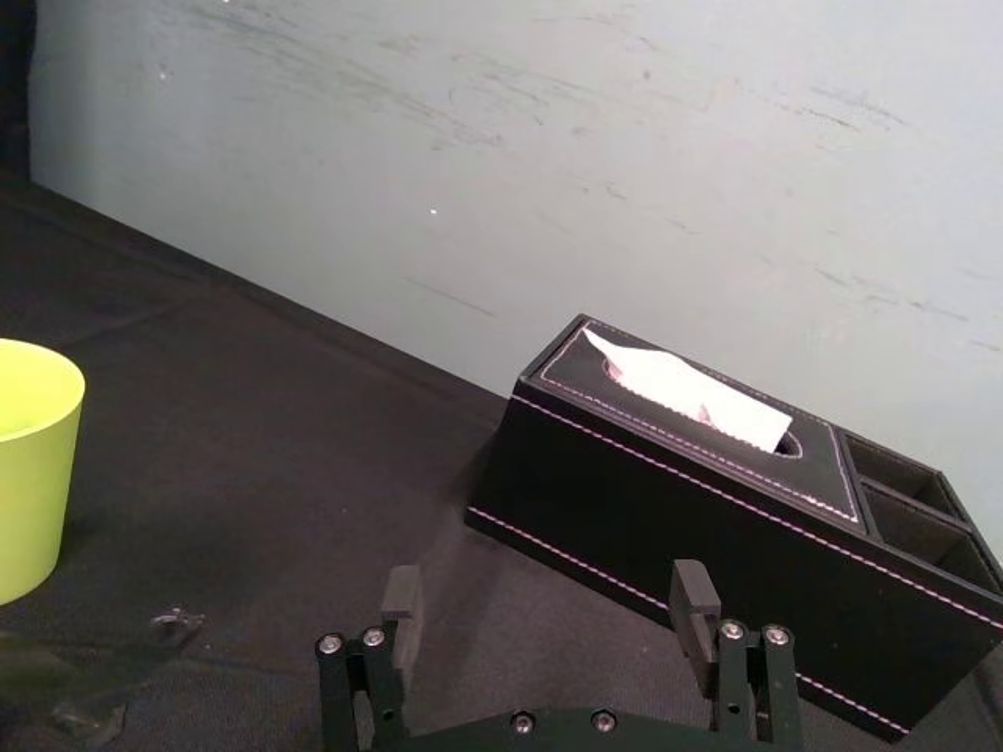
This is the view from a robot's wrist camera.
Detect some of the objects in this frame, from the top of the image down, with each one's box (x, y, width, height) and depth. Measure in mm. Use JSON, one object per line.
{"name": "black leather tissue box", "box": [467, 316, 536, 423], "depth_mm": 270}
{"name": "white tissue", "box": [585, 329, 206, 124], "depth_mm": 339}
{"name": "yellow-green cup", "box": [0, 338, 85, 267], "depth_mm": 227}
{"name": "clear plastic piece", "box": [0, 608, 205, 141], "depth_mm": 204}

